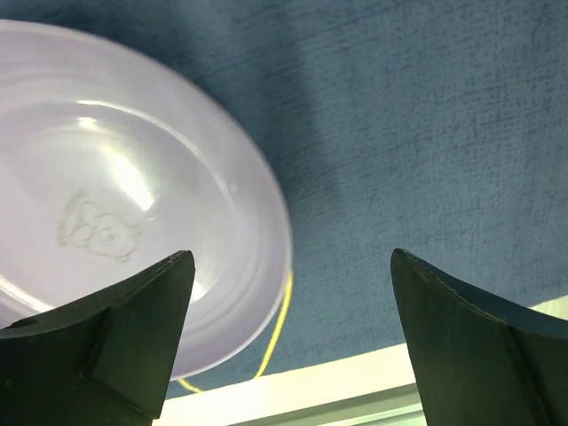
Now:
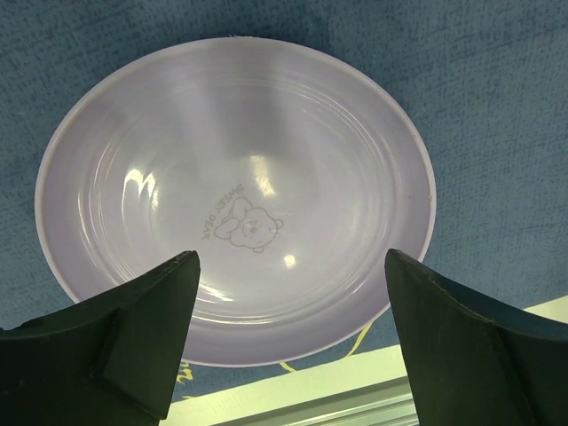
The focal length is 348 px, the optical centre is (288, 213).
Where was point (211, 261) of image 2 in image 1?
[71, 272]
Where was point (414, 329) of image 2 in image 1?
on the gripper
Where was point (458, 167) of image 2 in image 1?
[331, 165]
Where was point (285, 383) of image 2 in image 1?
[198, 403]
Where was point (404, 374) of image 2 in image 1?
[334, 397]
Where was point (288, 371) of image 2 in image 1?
[196, 390]
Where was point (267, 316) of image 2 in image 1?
hidden
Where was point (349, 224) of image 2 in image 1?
[215, 232]
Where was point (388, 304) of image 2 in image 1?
[266, 321]
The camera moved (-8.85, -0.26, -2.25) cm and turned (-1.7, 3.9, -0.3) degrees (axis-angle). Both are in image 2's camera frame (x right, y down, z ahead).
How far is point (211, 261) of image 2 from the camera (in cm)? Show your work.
In image 1: (71, 272)
Lens distortion: small
Corrected for the turn = (71, 272) rotated by (1.7, -3.9, 0.3) degrees = (37, 263)
Disparity in x = 37 − 211 = -174 px
Pixels from centre = 37 − 288 = -251 px
Depth = (focal length × move right − pixels from centre × move ahead) / disparity = (348 × (-8.85) − (-251) × (-2.25)) / (-174) = (-3079.8 − 564.75) / (-174) = -3644.55 / (-174) = 20.9 cm
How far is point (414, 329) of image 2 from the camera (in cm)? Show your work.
In image 1: it moves with the camera, so can't triangulate
Depth by eye ≈ 11.2 cm
